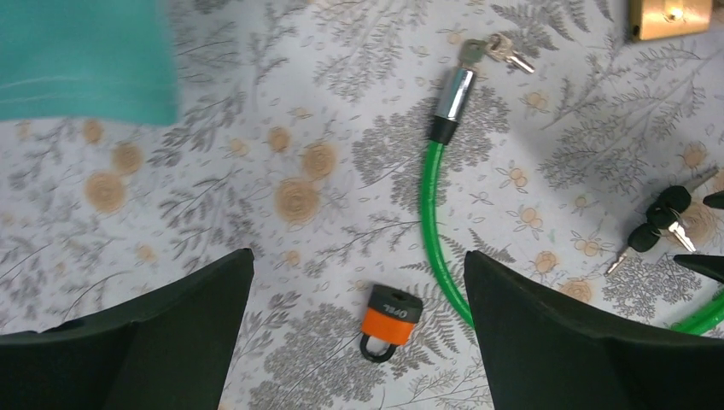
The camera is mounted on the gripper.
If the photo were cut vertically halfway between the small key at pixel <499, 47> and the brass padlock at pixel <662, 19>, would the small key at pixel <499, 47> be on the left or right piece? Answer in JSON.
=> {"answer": "left"}
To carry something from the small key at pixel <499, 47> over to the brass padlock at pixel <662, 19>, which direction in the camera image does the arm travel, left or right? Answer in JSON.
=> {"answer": "right"}
